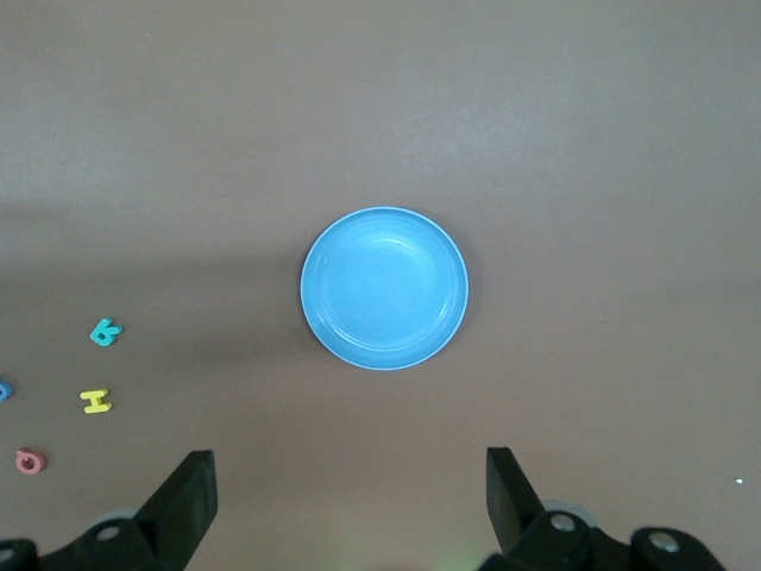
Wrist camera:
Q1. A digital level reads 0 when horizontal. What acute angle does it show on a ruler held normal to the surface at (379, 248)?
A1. 90°

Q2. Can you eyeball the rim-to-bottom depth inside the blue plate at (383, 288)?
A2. 1.9 centimetres

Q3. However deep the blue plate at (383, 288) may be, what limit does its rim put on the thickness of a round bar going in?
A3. 18.6 centimetres

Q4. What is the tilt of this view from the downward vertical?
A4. 12°

